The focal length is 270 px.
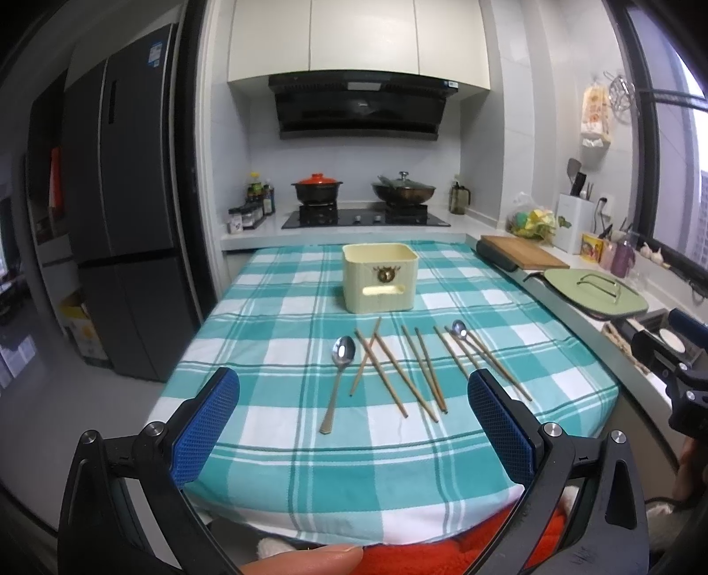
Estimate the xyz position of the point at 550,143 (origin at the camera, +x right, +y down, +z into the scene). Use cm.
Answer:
(90.8, -68.6, 86.2)

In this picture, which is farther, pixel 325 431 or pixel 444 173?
pixel 444 173

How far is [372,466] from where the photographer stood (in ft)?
0.926

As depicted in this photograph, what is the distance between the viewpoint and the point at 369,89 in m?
1.077

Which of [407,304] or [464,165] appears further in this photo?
[464,165]

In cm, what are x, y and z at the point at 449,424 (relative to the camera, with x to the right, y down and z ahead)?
(13.7, 18.5, 33.5)

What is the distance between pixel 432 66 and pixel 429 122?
363 mm

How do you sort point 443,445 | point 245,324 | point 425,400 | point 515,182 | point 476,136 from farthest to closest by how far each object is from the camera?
point 476,136, point 515,182, point 245,324, point 425,400, point 443,445

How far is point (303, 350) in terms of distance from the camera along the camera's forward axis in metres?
0.498

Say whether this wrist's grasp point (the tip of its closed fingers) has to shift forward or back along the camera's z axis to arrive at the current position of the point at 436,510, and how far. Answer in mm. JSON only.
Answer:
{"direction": "forward", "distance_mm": 90}

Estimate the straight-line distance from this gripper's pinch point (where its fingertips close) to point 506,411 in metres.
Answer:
0.076

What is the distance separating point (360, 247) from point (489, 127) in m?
1.072

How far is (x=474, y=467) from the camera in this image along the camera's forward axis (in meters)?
0.267

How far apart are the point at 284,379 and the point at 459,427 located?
28.4cm

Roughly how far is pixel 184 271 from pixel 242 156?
0.687m

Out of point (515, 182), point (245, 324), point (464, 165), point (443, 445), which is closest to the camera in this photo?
point (443, 445)

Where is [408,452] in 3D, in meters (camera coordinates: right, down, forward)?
(0.072, 0.201, 0.298)

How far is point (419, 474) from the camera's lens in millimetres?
267

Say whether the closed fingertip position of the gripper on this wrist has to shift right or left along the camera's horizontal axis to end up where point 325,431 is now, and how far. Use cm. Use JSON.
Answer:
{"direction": "left", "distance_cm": 3.5}

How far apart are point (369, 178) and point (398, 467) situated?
1.513m

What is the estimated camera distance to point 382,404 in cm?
38.0

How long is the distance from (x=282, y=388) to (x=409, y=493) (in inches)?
9.96

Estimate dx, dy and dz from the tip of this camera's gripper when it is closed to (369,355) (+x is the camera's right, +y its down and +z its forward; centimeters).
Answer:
(3.2, 7.8, 35.0)

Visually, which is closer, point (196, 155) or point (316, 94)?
point (196, 155)

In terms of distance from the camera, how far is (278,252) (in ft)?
3.278

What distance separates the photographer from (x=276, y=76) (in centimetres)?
90.2

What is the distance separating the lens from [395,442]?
1.027ft
